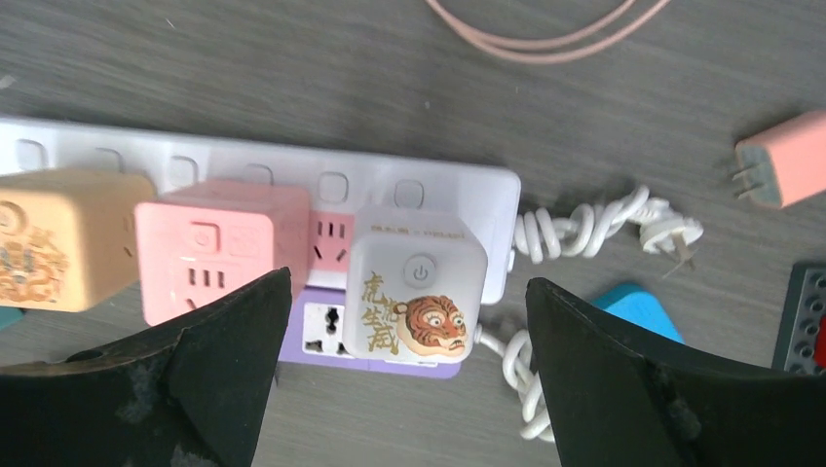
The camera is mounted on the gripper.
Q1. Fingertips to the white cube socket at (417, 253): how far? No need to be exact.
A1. Around 29 mm

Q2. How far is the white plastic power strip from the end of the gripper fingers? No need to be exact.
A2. Around 99 mm

